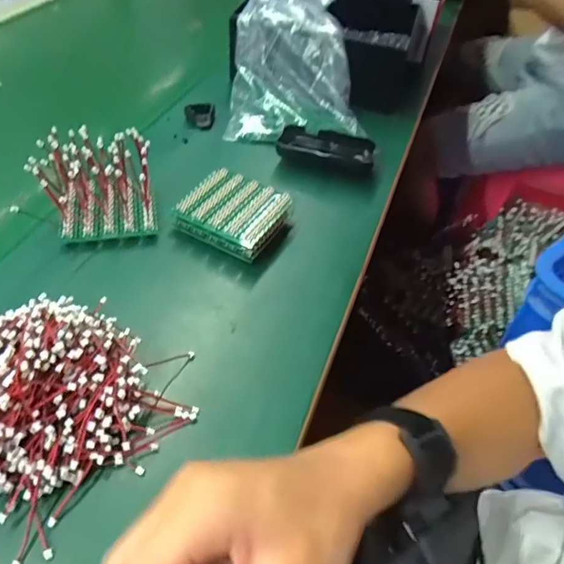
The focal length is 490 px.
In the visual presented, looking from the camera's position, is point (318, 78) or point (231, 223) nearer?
point (231, 223)

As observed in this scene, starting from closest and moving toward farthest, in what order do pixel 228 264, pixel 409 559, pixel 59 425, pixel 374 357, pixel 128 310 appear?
pixel 409 559 < pixel 59 425 < pixel 128 310 < pixel 228 264 < pixel 374 357

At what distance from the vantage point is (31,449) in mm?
290

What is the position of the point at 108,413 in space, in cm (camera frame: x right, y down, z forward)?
(-11.2, 8.5, 31.6)

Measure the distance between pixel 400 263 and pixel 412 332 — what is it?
0.614ft

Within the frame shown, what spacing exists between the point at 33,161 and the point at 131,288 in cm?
14.2

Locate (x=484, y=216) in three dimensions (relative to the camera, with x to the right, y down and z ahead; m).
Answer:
(0.517, -0.168, 1.243)

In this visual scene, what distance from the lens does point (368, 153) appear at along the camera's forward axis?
0.554m

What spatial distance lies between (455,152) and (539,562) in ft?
2.688

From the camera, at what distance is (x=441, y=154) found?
100.9cm

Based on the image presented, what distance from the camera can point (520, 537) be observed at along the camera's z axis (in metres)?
0.399

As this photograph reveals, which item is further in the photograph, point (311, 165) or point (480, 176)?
point (480, 176)

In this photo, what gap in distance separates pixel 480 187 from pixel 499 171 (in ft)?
0.180

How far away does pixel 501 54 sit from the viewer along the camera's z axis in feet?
4.145

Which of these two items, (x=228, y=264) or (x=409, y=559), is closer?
(x=409, y=559)

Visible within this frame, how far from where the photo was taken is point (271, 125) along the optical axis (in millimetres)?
589

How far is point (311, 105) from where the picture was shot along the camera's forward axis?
614 mm

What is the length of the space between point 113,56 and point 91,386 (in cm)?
131.1

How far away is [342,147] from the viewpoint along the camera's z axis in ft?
1.858

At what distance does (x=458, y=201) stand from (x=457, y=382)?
0.921 meters

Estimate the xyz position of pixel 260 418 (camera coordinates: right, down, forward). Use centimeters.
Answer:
(-2.0, 13.0, 46.6)

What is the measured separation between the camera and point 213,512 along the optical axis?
0.188 m

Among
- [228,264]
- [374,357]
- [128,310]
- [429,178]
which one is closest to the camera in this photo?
[128,310]
